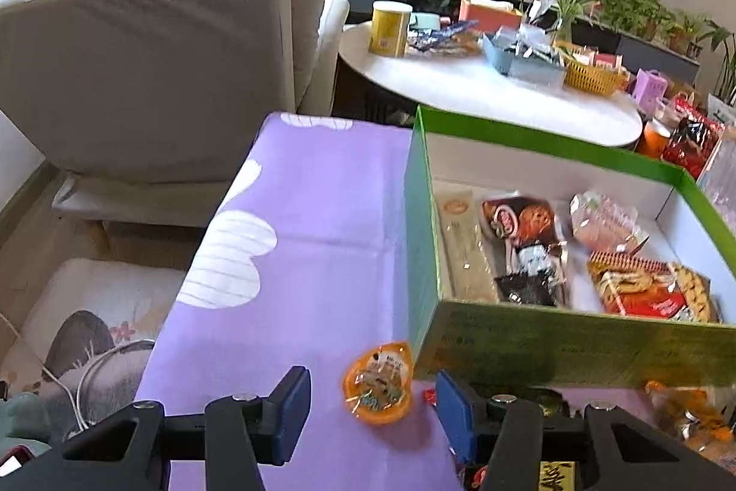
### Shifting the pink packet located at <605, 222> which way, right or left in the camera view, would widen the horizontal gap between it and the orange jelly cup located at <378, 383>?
right

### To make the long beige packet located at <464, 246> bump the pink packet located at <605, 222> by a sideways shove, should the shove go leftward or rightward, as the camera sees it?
rightward

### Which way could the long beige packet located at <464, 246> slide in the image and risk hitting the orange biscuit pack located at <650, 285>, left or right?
right

